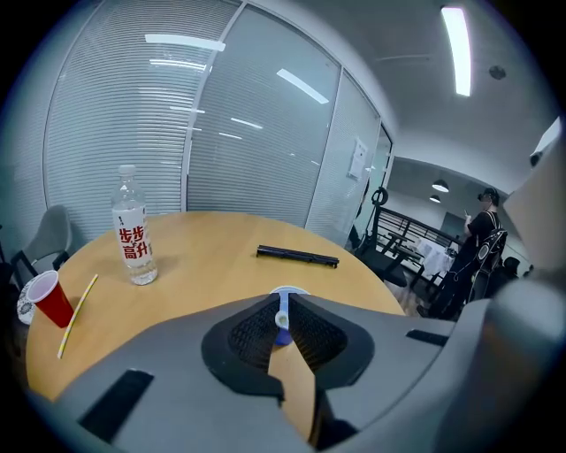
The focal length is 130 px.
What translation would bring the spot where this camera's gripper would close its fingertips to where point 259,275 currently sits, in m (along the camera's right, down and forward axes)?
(-0.066, 0.069, 0.212)

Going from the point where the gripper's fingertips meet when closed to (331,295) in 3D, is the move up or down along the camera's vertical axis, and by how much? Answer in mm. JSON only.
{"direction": "down", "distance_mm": 116}

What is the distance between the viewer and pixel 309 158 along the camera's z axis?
3.561 feet

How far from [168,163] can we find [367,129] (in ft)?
7.039

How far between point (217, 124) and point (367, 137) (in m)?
1.804

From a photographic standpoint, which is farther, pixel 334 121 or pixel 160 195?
pixel 334 121

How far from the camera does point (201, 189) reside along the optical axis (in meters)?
0.743

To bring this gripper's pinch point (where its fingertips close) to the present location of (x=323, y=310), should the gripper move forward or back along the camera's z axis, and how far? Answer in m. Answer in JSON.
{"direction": "back", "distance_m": 0.035}

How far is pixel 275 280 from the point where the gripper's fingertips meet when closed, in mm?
225

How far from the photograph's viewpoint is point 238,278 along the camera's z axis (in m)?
0.297

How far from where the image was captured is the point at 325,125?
1.024 metres

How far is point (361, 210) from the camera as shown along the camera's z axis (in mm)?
2019

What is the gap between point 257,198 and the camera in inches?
38.71

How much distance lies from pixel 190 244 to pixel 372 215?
294.8 centimetres

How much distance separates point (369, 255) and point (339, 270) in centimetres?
104.6

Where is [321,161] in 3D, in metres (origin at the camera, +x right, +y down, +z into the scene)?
(0.369, -0.630, 1.170)

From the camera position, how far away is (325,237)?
172.0 cm

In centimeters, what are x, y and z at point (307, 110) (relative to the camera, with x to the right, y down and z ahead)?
(20.0, -95.9, 87.3)

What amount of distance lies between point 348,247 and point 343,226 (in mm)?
672

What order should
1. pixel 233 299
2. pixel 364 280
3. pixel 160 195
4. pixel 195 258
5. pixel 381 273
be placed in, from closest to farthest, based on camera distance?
1. pixel 233 299
2. pixel 195 258
3. pixel 364 280
4. pixel 160 195
5. pixel 381 273

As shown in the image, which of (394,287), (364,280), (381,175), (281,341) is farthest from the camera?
(381,175)

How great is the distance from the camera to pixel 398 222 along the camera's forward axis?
7.983 feet

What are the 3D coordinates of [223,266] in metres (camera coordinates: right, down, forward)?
(-0.154, 0.102, 0.321)

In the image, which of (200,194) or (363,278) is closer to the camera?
(363,278)

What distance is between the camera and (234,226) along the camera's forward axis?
1.876ft

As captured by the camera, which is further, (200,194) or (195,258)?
(200,194)

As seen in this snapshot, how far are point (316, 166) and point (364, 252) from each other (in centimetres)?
96.6
